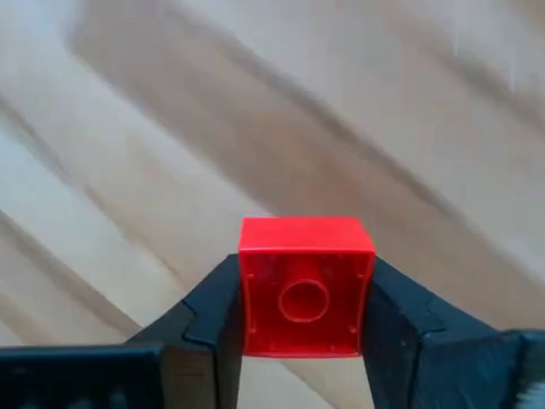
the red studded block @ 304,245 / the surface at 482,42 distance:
8.5cm
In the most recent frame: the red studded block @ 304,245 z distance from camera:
8.4cm
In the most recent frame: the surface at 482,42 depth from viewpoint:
11.2cm
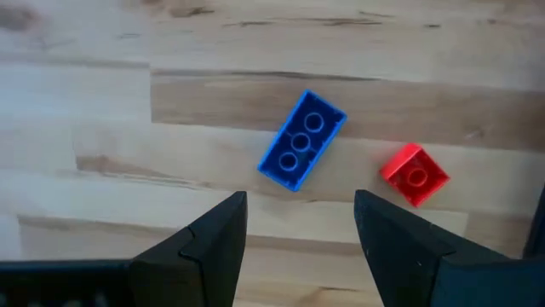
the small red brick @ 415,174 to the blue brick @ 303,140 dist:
8.2cm
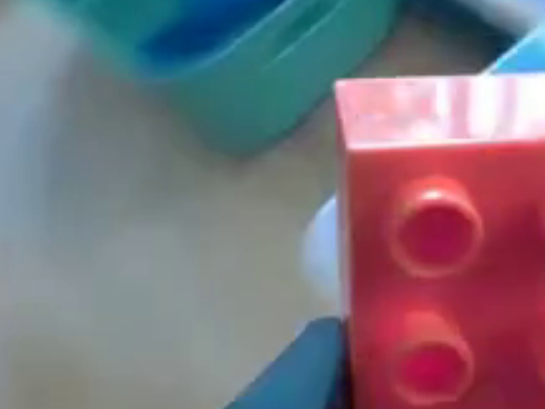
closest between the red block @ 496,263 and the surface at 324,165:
The red block @ 496,263
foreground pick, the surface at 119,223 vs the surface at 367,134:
The surface at 367,134
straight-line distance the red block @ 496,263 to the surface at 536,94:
2.1cm
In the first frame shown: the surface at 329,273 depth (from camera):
8.6cm
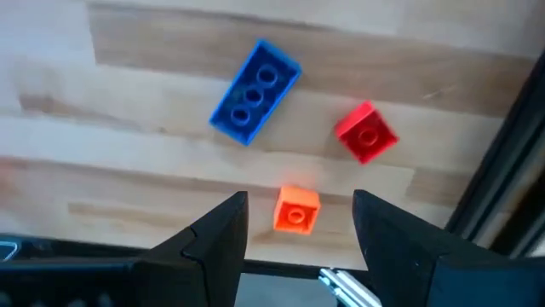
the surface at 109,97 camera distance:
20.7cm
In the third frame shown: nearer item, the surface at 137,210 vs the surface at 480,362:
The surface at 480,362
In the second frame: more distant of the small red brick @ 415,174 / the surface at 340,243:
The surface at 340,243
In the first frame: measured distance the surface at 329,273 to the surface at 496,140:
7.6cm
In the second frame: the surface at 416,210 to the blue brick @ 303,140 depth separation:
2.9cm
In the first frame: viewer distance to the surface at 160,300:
16.5cm
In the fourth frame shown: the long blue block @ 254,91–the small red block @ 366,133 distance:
8.3cm
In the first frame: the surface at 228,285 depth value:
8.3cm
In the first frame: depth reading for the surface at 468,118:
11.9cm
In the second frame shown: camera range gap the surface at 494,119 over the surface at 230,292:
12.1cm
